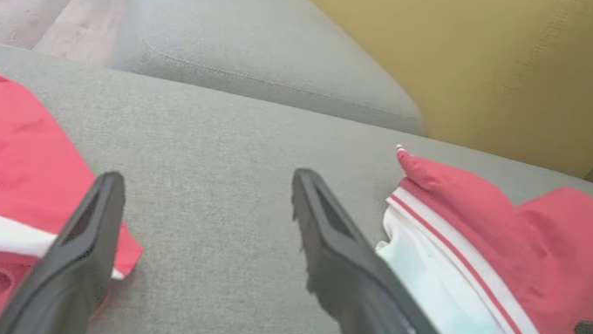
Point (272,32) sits 808 mm from the camera.
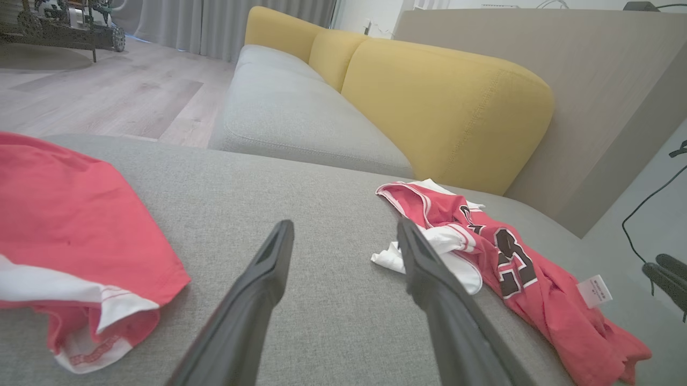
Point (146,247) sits 199 mm from the camera.
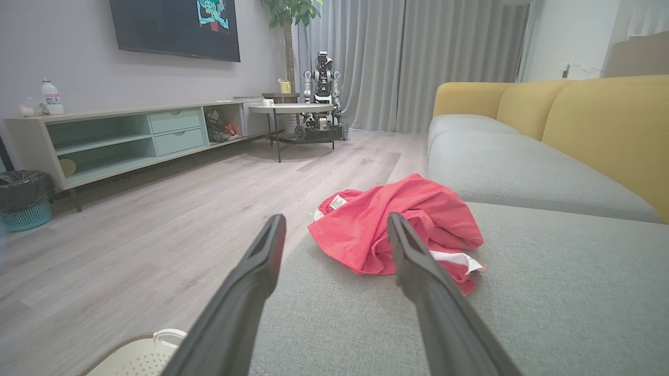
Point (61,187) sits 1268 mm from the camera.
